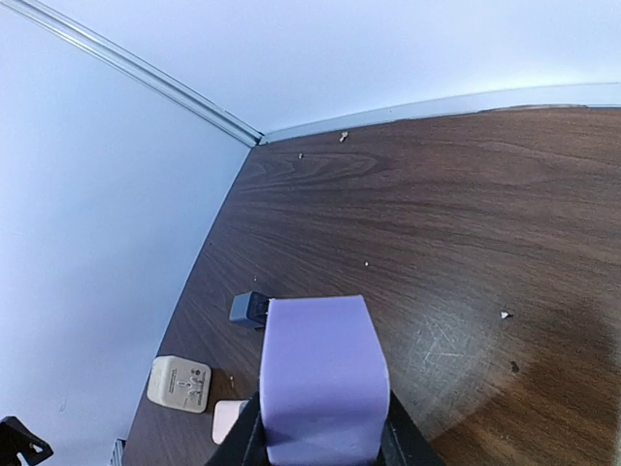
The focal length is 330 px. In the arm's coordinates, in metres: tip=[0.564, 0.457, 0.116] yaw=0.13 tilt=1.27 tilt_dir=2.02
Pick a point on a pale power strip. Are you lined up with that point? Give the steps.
Pale power strip: pixel (179, 381)
Going straight down, the gripper lands at: (451, 418)
Error right in the image ≈ -0.269 m
Error up in the image ≈ 0.064 m
Image right, in the arm's axes = (cos(yaw), sin(yaw)) = (cos(0.13), sin(0.13)) = (0.992, 0.130)
Image up, in the arm's axes = (-sin(yaw), cos(yaw)) = (-0.130, 0.992)
Move = error right × image right + error up × image up = -0.269 × (0.992, 0.130) + 0.064 × (-0.130, 0.992) = (-0.275, 0.029) m
New position = tip + move = (0.564, 0.457) + (-0.275, 0.029) = (0.289, 0.486) m
Length of the move = √((-0.275)² + 0.029²) = 0.277 m
Lined up (within 0.02 m)? 0.277 ≥ 0.02, so no
